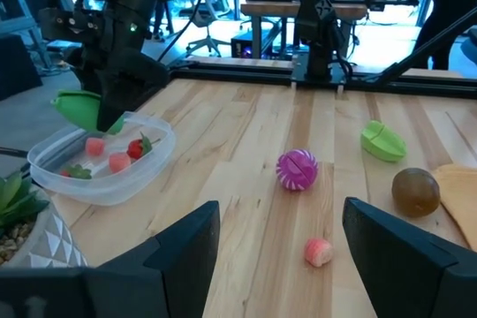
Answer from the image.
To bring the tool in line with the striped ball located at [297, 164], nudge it right.
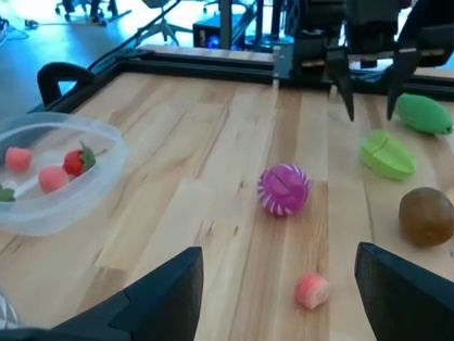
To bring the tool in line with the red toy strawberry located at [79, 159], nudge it left.
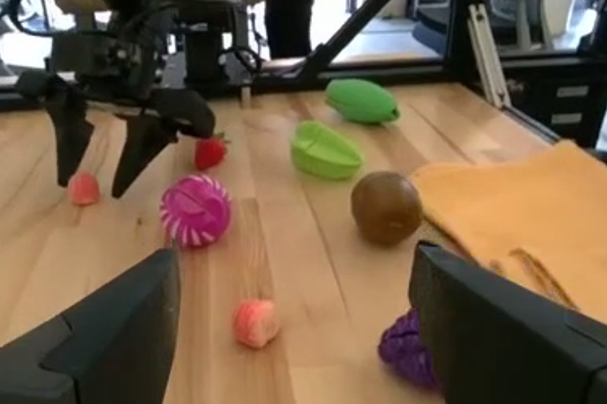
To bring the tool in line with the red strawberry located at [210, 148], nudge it left.
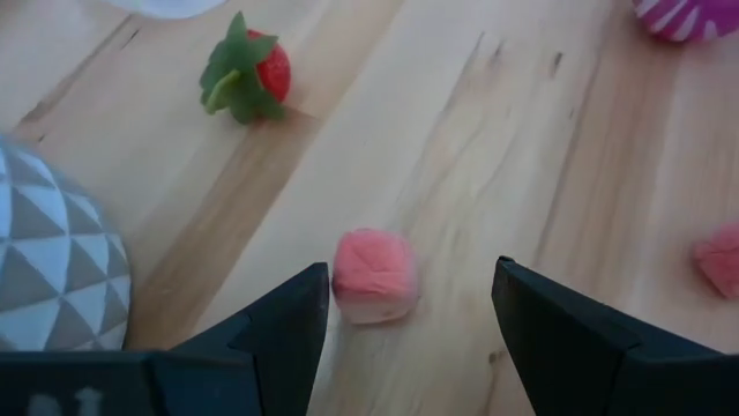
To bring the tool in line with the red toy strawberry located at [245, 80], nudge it left.
